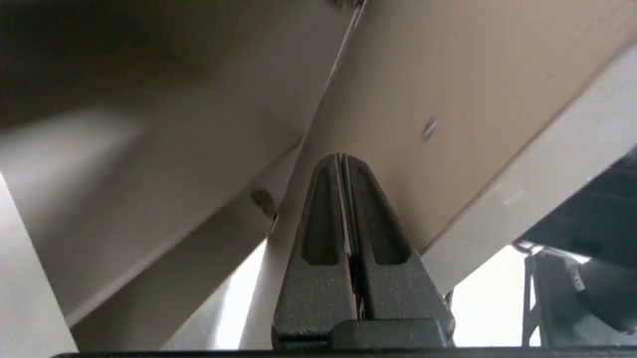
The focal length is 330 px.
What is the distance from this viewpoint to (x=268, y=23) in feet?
1.44

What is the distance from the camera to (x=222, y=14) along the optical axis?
440 millimetres

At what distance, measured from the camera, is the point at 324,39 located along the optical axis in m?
0.42

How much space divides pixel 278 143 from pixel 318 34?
0.16 m

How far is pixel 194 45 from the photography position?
47.7 cm

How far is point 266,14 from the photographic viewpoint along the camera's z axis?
43.4cm

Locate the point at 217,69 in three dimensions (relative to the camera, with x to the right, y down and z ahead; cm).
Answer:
(-14.9, -17.2, 48.5)

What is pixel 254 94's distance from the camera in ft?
1.64

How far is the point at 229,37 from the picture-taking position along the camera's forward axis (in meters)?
0.45

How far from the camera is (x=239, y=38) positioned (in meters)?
0.45

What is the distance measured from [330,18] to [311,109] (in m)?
0.13

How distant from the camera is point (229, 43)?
45.8cm

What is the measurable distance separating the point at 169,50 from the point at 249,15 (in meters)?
0.15

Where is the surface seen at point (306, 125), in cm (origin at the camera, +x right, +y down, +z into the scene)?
(-1.6, -8.8, 50.2)

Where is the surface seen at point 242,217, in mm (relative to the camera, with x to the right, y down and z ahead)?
(-150, 70, 655)
